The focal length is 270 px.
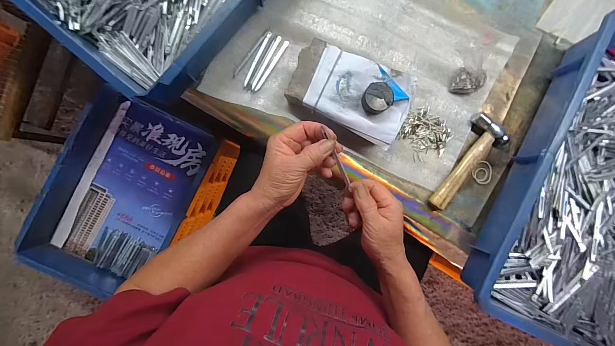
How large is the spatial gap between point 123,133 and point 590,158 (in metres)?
0.87

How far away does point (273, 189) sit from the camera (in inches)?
11.78

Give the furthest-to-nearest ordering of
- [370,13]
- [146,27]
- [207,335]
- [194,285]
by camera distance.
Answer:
[370,13], [146,27], [194,285], [207,335]

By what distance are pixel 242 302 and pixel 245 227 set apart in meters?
0.08

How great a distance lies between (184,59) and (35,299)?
1.00 meters

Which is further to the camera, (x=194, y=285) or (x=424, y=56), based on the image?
(x=424, y=56)

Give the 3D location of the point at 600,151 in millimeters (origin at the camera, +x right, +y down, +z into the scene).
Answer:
(413, -31, 383)

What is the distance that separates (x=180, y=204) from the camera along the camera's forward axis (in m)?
0.65

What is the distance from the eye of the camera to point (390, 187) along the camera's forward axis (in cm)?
42.0

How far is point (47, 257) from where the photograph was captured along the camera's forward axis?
0.60 meters

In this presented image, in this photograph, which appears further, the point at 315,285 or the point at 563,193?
the point at 563,193

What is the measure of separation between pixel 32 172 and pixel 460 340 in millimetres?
1486

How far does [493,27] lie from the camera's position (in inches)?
16.59

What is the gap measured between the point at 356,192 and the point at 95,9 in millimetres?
407

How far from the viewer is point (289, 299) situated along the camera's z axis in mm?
278

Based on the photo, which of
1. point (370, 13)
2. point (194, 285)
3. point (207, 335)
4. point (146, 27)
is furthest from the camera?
point (370, 13)

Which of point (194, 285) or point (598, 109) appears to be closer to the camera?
point (194, 285)

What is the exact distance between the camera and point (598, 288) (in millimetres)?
364

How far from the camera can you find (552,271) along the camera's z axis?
370 millimetres

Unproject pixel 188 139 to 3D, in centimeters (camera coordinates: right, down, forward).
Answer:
(-28.8, -8.2, 65.9)

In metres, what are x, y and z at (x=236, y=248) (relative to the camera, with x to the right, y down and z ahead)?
(-0.085, 0.091, 0.326)

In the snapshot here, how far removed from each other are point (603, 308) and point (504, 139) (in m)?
0.26

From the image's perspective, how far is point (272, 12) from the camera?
1.315ft
